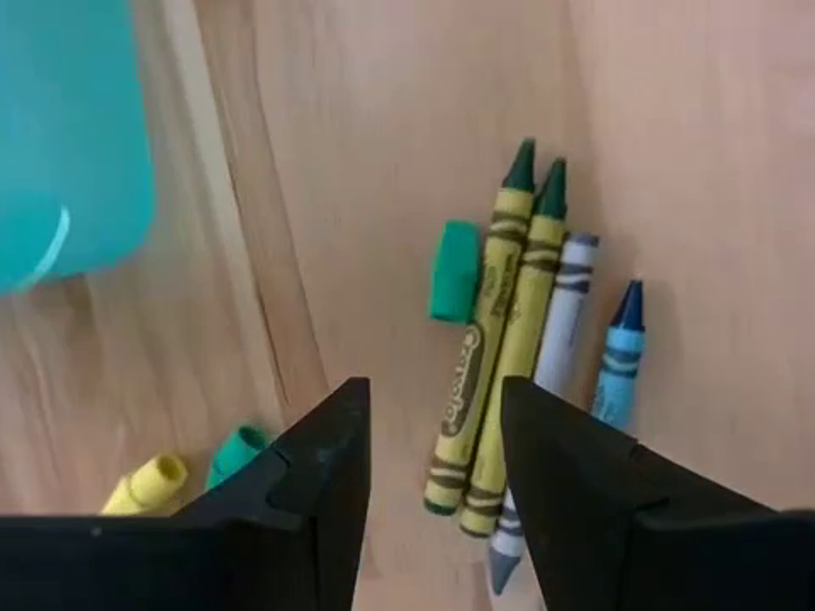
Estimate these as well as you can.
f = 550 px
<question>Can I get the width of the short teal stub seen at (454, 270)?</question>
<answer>1.1 centimeters</answer>
